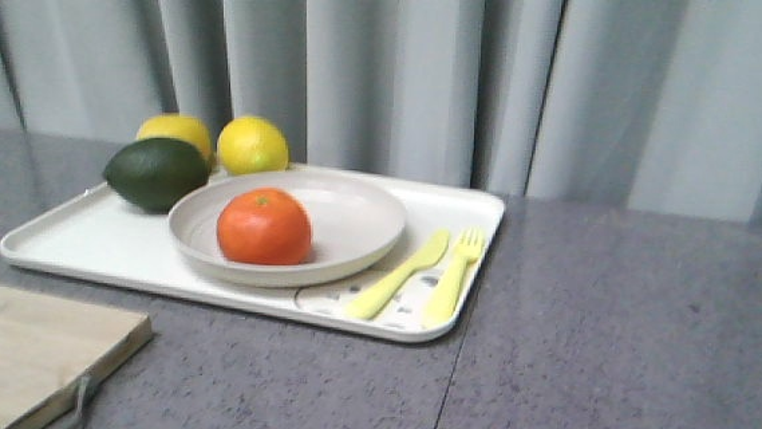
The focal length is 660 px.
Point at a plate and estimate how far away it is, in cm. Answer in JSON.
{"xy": [356, 220], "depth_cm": 62.2}
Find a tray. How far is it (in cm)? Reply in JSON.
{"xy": [95, 237], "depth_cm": 56.7}
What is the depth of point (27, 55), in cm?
76.0
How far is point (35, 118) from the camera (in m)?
0.802
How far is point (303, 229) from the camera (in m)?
0.509
